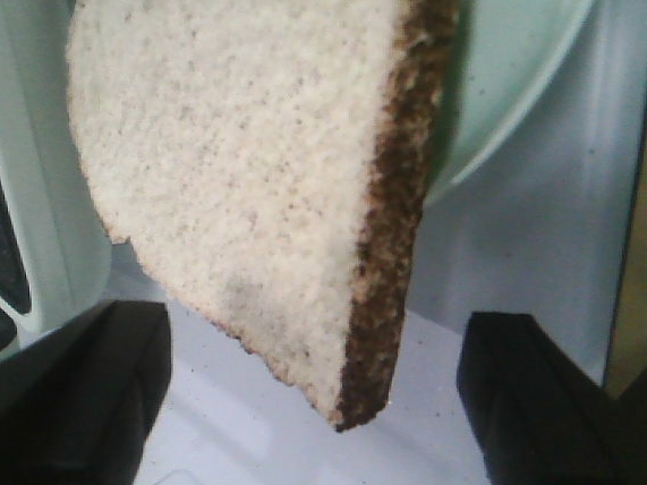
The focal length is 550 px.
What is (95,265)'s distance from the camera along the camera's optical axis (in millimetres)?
245

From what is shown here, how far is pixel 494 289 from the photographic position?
0.478ft

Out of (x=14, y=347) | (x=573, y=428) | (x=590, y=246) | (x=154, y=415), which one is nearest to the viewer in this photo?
(x=573, y=428)

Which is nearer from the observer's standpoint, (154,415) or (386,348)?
(154,415)

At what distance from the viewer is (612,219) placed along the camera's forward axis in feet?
0.39

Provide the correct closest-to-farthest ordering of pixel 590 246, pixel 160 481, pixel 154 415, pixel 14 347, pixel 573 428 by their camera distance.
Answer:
pixel 573 428, pixel 154 415, pixel 590 246, pixel 14 347, pixel 160 481

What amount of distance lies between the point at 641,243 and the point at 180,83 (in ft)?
0.40

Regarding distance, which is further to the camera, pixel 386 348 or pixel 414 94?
pixel 386 348

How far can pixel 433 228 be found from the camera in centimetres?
15.3

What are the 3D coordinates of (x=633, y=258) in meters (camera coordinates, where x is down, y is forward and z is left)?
(0.003, 0.120, -0.066)

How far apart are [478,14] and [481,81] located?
0.046 ft

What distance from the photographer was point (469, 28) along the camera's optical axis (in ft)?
0.40

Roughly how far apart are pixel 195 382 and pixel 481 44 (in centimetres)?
22.7

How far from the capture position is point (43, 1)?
20.1 cm

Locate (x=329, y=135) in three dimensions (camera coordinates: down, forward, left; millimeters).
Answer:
(-24, 121, -1)

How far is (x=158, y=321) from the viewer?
0.10 meters

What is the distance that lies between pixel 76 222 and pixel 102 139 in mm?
56

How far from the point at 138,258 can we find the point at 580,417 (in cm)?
15.1

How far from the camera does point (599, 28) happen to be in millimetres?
109

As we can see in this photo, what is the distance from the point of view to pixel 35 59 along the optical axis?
0.20 m

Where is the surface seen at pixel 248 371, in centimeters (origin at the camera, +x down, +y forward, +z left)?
(5.7, 24.8, 3.3)

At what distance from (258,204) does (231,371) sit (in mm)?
136

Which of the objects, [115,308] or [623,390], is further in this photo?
[623,390]
